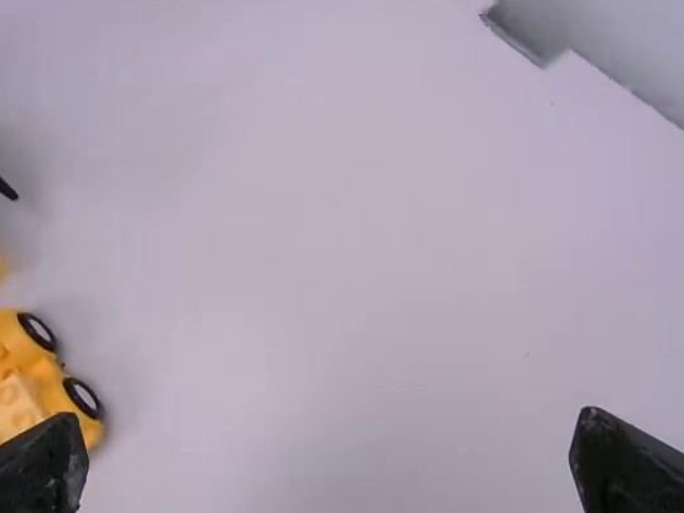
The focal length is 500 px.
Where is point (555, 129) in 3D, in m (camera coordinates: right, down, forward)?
(0.146, -0.087, 0.346)

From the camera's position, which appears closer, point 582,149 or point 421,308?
point 421,308

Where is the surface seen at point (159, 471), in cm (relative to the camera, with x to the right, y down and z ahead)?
(-9.7, 11.4, 26.3)

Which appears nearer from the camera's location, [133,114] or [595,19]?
[133,114]

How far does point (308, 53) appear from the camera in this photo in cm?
36.3

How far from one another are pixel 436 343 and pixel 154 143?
22.4 cm

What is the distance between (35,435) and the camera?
8.0 cm

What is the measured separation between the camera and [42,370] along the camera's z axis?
0.259 meters

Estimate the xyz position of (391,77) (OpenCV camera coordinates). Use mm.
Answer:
(35, -128, 358)

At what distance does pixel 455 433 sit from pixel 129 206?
0.785 ft

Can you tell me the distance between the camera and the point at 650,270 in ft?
1.022

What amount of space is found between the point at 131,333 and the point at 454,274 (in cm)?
19.5

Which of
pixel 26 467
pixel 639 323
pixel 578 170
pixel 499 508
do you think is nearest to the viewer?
pixel 26 467

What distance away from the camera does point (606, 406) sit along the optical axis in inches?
11.10

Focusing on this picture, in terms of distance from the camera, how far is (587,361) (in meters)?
0.290

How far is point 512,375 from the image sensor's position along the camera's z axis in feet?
0.939

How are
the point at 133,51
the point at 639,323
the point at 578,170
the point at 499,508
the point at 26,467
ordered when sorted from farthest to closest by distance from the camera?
the point at 133,51
the point at 578,170
the point at 639,323
the point at 499,508
the point at 26,467

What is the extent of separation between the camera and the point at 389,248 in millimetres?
311

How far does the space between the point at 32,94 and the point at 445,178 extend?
29.4 centimetres

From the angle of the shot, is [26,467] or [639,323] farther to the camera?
[639,323]

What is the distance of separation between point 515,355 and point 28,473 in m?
0.262

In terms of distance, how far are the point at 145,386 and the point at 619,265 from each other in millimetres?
292

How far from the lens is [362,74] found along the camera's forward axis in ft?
1.175
